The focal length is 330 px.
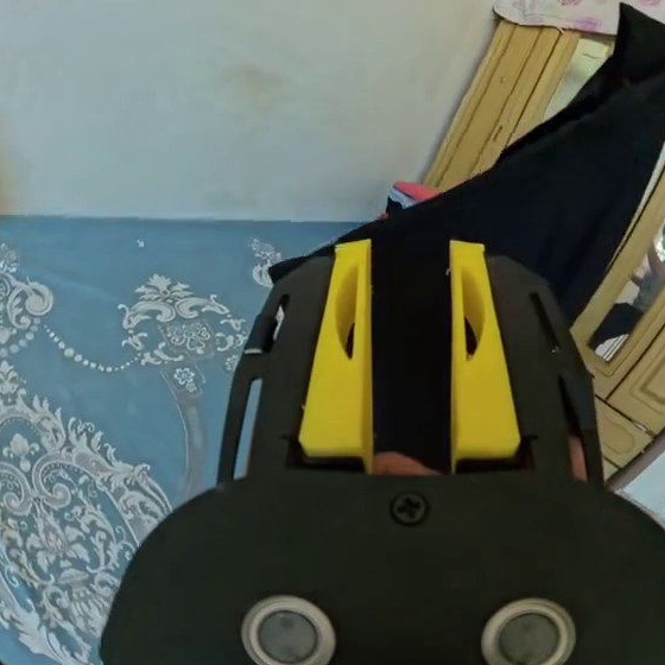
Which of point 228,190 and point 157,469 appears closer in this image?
point 157,469

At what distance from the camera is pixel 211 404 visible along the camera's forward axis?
688 mm

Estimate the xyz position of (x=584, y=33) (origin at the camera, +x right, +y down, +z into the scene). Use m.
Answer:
(1.307, -1.587, 0.937)

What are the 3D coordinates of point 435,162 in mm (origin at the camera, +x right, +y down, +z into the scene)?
(631, -1082, 1864)

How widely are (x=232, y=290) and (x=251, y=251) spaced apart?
27.4 centimetres

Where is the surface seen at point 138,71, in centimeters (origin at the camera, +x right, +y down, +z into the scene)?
(-63.7, -70.7, 72.3)

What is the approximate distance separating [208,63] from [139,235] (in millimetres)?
597

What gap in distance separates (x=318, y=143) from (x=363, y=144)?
0.288 metres

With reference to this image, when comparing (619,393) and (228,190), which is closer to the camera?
(228,190)

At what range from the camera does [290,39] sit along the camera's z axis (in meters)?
0.899

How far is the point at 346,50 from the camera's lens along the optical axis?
1.039 metres

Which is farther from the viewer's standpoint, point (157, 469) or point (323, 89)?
point (323, 89)

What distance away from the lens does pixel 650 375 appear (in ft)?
4.322

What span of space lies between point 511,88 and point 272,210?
1.524 meters

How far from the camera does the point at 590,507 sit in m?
0.045

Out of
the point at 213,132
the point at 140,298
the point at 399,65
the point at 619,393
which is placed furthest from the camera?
the point at 619,393

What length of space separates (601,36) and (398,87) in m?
1.242

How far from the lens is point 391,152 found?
163.8cm

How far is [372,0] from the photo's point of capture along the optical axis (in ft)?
2.957

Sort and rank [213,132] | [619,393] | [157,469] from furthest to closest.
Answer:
[619,393], [213,132], [157,469]

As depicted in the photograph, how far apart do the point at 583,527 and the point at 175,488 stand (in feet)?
2.054

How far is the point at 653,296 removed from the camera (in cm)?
122.2

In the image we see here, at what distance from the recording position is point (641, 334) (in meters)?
1.306
